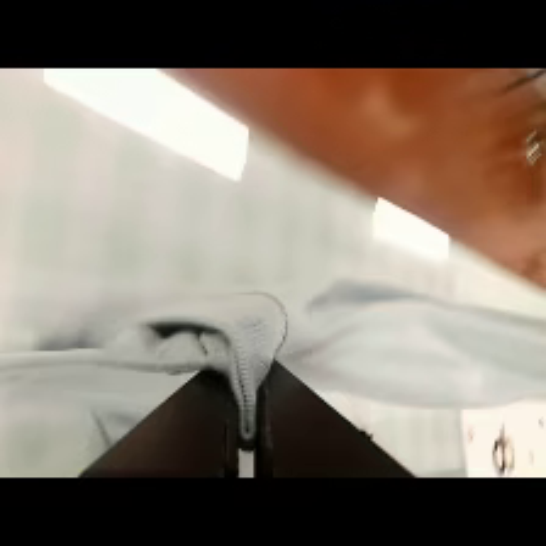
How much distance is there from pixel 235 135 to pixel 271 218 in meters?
0.103

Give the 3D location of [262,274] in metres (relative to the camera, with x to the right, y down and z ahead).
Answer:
(0.008, -0.009, 0.649)

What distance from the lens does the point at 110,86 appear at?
0.539m

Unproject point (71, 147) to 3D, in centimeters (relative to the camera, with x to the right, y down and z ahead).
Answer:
(-15.4, -11.4, 49.3)

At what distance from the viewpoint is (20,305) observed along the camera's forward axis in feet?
1.458

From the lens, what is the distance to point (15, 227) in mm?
446

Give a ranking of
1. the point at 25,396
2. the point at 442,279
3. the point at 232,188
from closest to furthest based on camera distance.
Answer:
the point at 25,396, the point at 232,188, the point at 442,279

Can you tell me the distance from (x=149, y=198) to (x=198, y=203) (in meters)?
0.063

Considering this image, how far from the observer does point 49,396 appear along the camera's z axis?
0.449 metres

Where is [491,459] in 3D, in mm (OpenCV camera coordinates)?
(419, 314, 1036)

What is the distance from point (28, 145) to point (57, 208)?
5.4cm

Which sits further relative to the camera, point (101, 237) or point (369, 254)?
point (369, 254)

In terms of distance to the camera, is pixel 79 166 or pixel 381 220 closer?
pixel 79 166

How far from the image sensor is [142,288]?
529 millimetres

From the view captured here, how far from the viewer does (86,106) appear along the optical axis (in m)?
0.511

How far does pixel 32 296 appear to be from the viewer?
453 millimetres

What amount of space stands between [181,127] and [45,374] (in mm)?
286

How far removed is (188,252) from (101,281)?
105 mm

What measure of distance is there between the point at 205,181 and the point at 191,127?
0.189ft

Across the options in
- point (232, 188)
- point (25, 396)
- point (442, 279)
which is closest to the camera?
point (25, 396)

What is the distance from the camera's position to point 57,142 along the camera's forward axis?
48.3 centimetres

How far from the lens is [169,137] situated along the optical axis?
1.906 ft

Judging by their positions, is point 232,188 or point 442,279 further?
point 442,279
